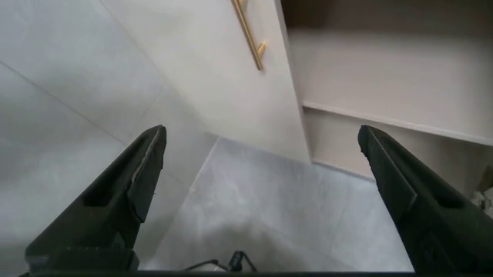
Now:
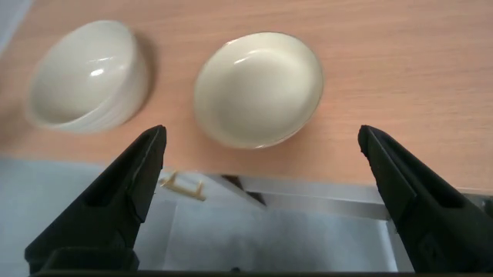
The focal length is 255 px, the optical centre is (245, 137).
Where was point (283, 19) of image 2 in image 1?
out of view
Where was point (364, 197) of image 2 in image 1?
[457, 129]
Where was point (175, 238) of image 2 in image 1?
[205, 174]
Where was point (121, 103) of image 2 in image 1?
out of view
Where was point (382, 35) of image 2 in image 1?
out of view
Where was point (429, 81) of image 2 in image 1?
out of view
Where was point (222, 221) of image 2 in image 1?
[257, 170]
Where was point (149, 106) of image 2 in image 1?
out of view
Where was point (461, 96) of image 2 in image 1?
out of view
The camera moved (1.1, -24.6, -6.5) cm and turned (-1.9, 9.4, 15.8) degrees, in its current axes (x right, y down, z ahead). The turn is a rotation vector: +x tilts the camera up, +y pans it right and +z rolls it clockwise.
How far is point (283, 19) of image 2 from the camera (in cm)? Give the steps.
Same point in image 1: out of view, so can't triangulate
Depth by eye ≈ 32.4 cm
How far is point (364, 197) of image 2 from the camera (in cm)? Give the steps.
Same point in image 1: (457, 129)
Lens distortion: small
Without the rotation = (457, 129) rotated by (1.9, -9.4, -15.8) degrees = (386, 76)
Disparity in y = 76 − 197 = -121 px
Pixels from centre = 76 − 137 = -61 px
Depth = (focal length × move down − pixels from centre × move ahead) ÷ disparity = (255 × (-24.6) − (-61) × (-6.5)) ÷ (-121) = (-6273 − 396.5) ÷ (-121) = -6669.5 ÷ (-121) = 55.1 cm
